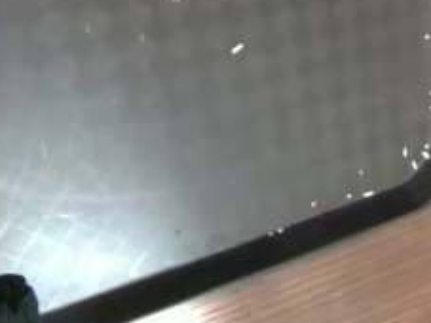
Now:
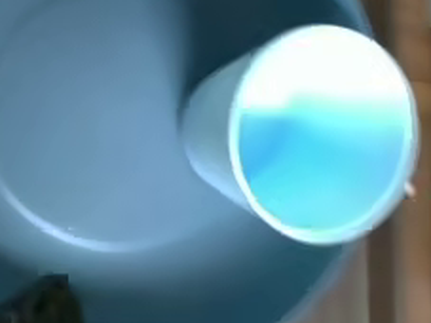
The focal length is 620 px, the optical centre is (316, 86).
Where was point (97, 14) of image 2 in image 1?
out of view
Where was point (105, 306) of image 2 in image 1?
out of view
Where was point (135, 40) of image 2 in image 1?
out of view
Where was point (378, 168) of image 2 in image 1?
out of view
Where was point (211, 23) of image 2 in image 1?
out of view
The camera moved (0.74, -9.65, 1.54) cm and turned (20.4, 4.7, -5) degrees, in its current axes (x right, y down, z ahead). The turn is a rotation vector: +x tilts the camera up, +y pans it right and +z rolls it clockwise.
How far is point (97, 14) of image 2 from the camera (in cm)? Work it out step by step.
Match in image 1: out of view, so can't triangulate
Estimated depth ≈ 26.2 cm
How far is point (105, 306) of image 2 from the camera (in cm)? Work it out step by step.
Match in image 1: out of view, so can't triangulate
Estimated depth ≈ 24.6 cm
